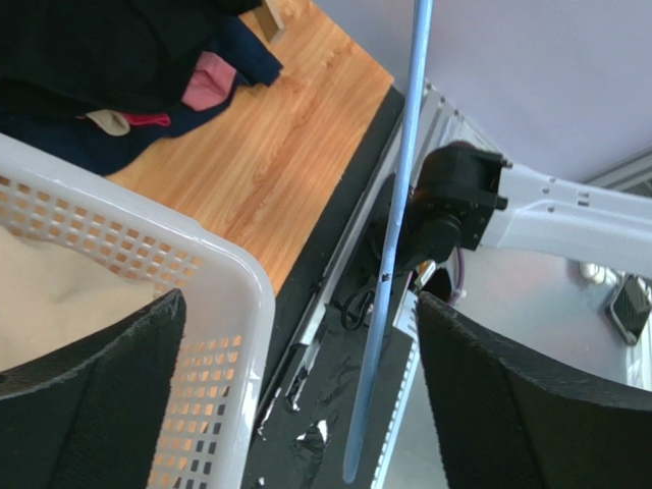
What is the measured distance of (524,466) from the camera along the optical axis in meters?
0.080

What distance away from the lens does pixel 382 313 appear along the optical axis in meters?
0.346

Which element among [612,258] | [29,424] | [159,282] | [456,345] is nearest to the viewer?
[29,424]

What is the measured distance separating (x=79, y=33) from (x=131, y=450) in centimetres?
30.7

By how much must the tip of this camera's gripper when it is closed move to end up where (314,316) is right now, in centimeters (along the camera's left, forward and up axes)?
(0.2, 27.0, -4.9)

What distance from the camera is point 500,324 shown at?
56.5cm

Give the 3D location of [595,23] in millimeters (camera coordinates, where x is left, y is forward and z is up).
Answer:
(-319, 537, 262)

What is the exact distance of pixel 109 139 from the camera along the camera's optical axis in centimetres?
34.9

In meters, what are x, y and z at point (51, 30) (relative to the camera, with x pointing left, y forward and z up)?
(0.177, 0.272, 0.138)

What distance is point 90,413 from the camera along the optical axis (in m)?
0.082

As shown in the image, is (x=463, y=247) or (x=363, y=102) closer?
(x=463, y=247)

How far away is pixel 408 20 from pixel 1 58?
1.650 feet

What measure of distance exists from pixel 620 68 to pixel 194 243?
58.0 centimetres

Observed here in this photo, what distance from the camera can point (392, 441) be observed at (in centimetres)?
41.2

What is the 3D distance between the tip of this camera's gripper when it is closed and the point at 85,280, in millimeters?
147

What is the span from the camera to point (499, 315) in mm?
569

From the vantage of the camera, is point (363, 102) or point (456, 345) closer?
point (456, 345)

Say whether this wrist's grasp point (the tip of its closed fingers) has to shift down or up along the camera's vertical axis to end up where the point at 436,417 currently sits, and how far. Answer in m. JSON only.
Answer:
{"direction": "down", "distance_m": 0.031}

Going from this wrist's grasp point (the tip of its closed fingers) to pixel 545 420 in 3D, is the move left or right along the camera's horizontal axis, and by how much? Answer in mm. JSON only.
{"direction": "right", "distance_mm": 45}

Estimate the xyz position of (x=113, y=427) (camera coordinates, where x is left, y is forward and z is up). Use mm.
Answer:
(46, 93, -40)

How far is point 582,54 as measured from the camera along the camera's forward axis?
56.7 centimetres

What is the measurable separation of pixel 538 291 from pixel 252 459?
478mm

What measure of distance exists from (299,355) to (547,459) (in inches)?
13.10

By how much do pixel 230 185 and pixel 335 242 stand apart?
127 millimetres

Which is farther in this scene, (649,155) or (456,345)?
(649,155)

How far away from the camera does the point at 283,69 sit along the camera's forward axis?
0.518m

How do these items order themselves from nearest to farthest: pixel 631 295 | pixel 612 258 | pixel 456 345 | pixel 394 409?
pixel 456 345, pixel 612 258, pixel 394 409, pixel 631 295
